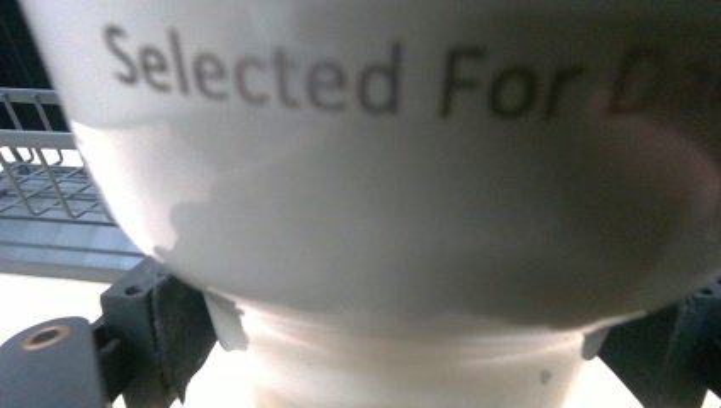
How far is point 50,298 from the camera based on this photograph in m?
0.235

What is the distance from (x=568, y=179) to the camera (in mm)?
40

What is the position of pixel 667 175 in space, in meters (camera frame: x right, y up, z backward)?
(0.034, 0.003, -0.040)

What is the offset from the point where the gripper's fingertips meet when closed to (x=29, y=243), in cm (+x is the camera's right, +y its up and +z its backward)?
(-23.8, -2.1, -14.2)

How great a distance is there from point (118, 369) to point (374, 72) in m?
0.068

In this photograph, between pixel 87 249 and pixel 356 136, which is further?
pixel 87 249

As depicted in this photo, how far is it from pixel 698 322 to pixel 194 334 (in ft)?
0.309

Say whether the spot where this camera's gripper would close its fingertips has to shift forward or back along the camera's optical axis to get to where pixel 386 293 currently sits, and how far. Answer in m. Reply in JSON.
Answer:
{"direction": "back", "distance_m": 0.065}

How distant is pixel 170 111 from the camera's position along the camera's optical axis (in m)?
0.041

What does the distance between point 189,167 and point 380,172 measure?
0.076 ft

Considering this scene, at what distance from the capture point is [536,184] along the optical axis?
0.130 feet

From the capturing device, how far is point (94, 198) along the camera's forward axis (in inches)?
11.02

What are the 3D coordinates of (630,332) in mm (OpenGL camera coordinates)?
(53, -25, -72)

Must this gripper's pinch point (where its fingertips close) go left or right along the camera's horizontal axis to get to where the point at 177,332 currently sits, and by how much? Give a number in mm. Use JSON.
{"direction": "left", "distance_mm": 45}

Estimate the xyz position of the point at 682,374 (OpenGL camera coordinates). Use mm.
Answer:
(59, -31, -67)

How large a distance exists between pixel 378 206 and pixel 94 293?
270 millimetres

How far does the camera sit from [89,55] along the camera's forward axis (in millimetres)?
41

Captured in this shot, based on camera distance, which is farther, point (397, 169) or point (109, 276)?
point (109, 276)

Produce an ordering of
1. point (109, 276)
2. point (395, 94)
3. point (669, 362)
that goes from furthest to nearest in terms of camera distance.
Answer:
point (109, 276), point (669, 362), point (395, 94)

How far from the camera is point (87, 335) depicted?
0.060m

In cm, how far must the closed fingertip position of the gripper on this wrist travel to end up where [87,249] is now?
23.9

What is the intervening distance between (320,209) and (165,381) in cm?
5.5

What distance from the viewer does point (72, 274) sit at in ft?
0.811

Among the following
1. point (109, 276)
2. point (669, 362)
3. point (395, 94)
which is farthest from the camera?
point (109, 276)

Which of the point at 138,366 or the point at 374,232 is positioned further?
the point at 138,366

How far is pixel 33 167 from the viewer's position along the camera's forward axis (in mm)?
310
